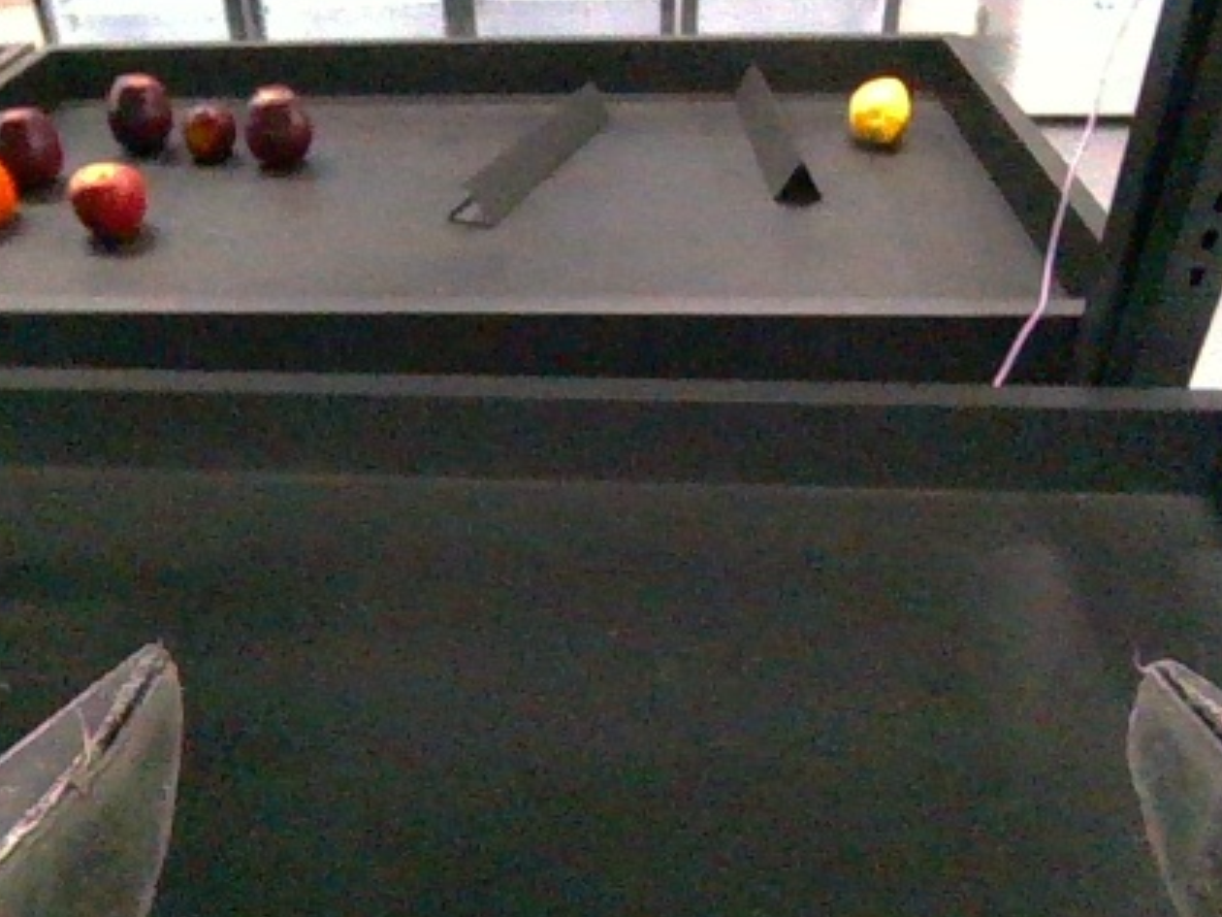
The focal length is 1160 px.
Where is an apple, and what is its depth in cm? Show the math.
Pixel: (141, 120)
Endpoints: (141, 74), (141, 155)
Size in the image = 155 - 74 = 81 px
Physical size ≈ 9.6 cm
Distance from the camera = focal length · physical size / size in the image = 1160 · 9.6 / 81 = 137.5 cm
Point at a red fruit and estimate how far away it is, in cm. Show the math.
Pixel: (109, 193)
Endpoints: (107, 164), (107, 240)
Size in the image = 240 - 164 = 76 px
Physical size ≈ 7.6 cm
Distance from the camera = focal length · physical size / size in the image = 1160 · 7.6 / 76 = 116.0 cm
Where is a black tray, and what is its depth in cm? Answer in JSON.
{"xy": [638, 723], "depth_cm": 62.4}
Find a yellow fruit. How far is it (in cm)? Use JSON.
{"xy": [880, 106], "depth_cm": 133.8}
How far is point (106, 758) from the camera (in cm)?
8.2
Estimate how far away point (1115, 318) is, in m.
0.81
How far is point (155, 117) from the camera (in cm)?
139.2
